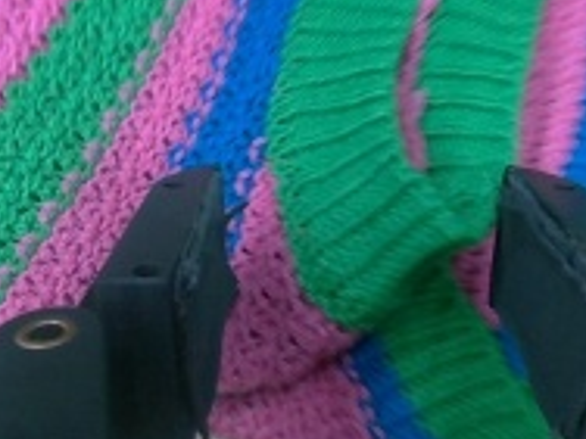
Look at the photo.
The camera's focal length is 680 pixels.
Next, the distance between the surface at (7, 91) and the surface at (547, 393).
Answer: They're about 3.8 in apart.
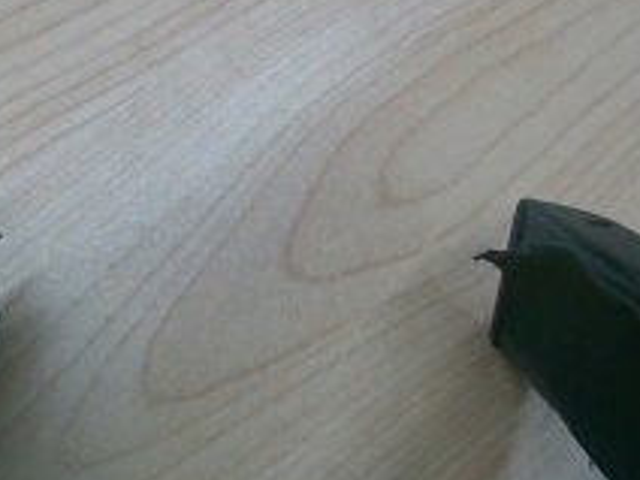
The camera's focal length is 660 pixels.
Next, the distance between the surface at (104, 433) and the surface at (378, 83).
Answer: They're about 3.3 in apart.
